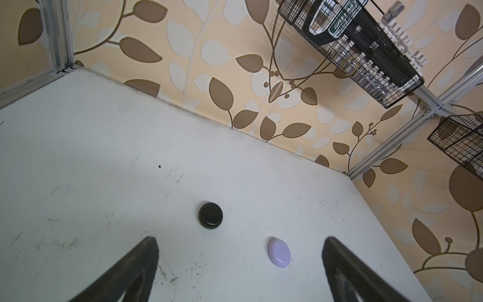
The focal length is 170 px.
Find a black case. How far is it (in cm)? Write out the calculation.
Location: (210, 215)
Edges: (198, 215), (223, 215)
Size in pixels = 223 - 198 = 25 px
Actual size ≈ 4.9 cm
Distance from the camera = focal length × actual size / size in pixels = 170 × 4.9 / 25 = 33.3 cm
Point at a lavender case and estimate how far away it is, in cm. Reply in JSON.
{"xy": [279, 252], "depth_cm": 34.7}
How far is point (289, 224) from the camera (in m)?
0.438
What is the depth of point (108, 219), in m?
0.261
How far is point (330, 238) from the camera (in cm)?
9.0
